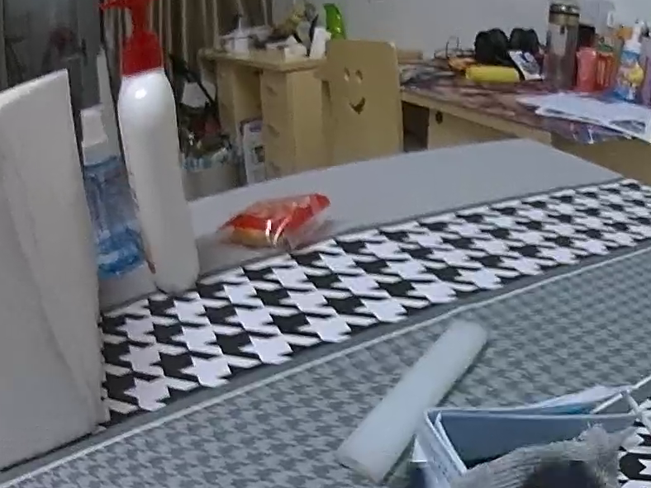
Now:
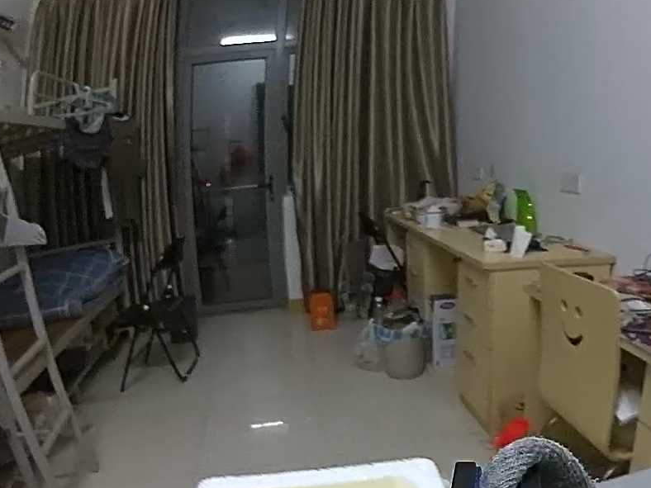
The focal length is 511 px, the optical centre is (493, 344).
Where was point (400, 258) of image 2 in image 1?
[211, 93]
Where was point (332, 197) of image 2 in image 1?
hidden
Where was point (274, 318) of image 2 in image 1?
hidden
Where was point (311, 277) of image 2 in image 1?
hidden
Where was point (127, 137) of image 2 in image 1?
out of view
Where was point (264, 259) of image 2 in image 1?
hidden
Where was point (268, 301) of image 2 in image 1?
hidden
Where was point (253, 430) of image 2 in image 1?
hidden
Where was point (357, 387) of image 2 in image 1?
hidden
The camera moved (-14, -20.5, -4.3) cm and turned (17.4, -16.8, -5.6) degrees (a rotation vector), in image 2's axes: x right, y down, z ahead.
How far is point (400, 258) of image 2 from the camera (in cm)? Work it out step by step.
Match in image 1: (211, 93)
Lens distortion: too large to triangulate
Depth by eye ≈ 315.0 cm
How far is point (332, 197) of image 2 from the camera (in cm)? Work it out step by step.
Match in image 1: hidden, so can't triangulate
Depth by eye ≈ 341.2 cm
